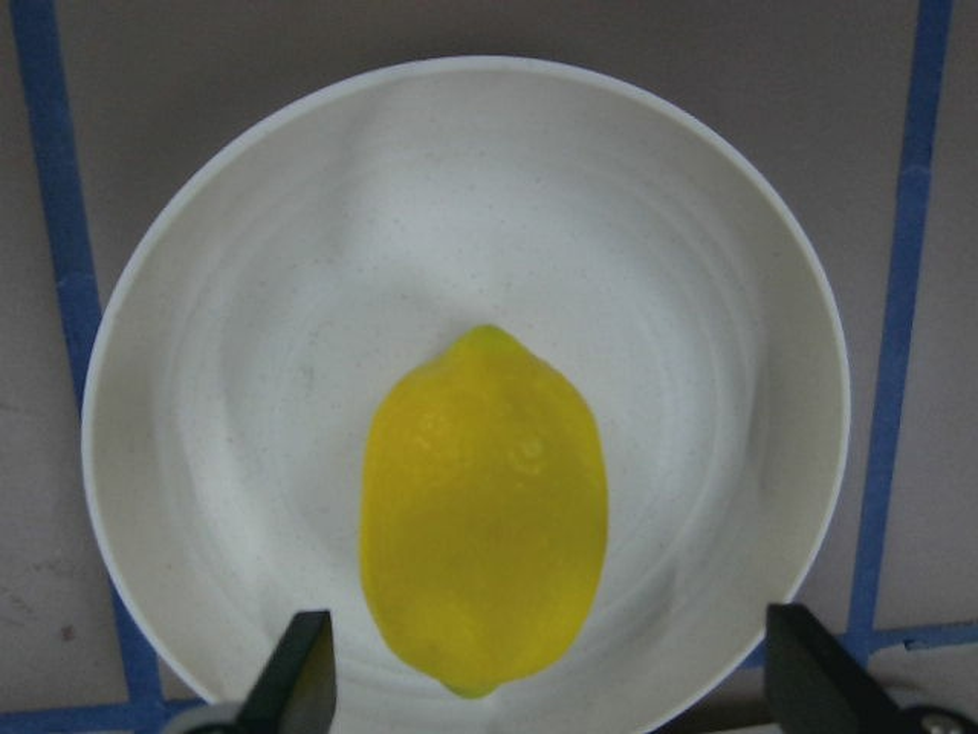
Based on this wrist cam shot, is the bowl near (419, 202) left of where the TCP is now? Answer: yep
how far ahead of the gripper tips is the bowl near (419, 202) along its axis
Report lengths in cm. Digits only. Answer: 3.6
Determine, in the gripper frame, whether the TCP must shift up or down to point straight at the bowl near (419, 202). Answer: up
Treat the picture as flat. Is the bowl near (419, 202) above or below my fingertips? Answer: above
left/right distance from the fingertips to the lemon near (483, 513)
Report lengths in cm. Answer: 1.4 left
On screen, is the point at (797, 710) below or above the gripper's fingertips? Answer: below
